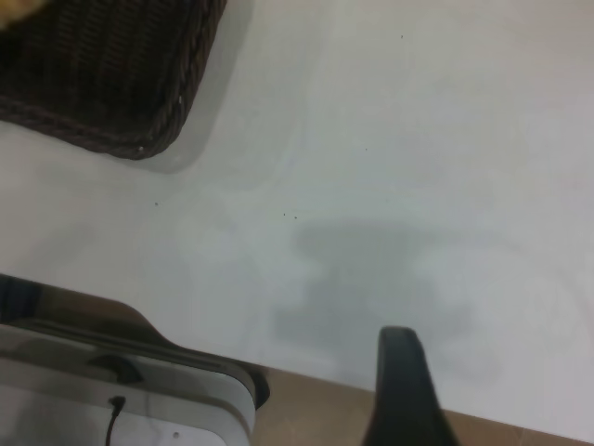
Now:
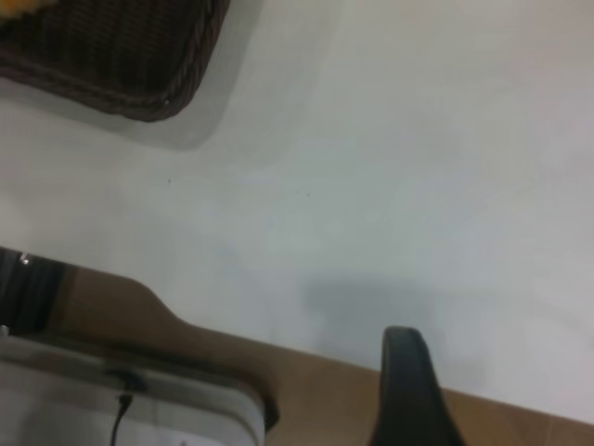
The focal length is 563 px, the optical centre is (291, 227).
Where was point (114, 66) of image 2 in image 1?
[98, 86]
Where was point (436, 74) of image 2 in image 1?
[424, 94]
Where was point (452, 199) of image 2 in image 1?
[438, 220]
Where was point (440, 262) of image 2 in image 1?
[425, 282]
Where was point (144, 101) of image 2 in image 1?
[129, 140]
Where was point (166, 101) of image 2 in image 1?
[151, 137]
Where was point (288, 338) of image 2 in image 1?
[276, 358]
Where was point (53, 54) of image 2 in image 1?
[34, 73]
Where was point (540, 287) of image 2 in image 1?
[522, 306]
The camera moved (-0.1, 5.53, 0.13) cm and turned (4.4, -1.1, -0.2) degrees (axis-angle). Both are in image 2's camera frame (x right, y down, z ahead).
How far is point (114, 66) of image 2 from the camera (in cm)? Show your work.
In image 1: (98, 86)
Lens distortion: small
Corrected for the turn = (98, 86) rotated by (-4.4, 1.1, 0.2) degrees = (113, 131)
Shift in y = 131 - 66 = 65 px
Pixels from centre = 131 - 227 = -96 px
Depth = (focal length * move down - pixels from centre * move ahead) / shift = (563 * 5.53 - (-96) * 0.13) / 65 = (3113.39 - (-12.48)) / 65 = 3125.87 / 65 = 48.1 cm
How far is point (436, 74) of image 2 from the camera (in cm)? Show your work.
In image 1: (424, 94)
Lens distortion: small
Corrected for the turn = (424, 94) rotated by (-4.4, 1.1, 0.2) degrees = (434, 139)
Shift in y = 139 - 74 = 65 px
Pixels from centre = 139 - 227 = -88 px
Depth = (focal length * move down - pixels from centre * move ahead) / shift = (563 * 5.53 - (-88) * 0.13) / 65 = (3113.39 - (-11.44)) / 65 = 3124.83 / 65 = 48.1 cm
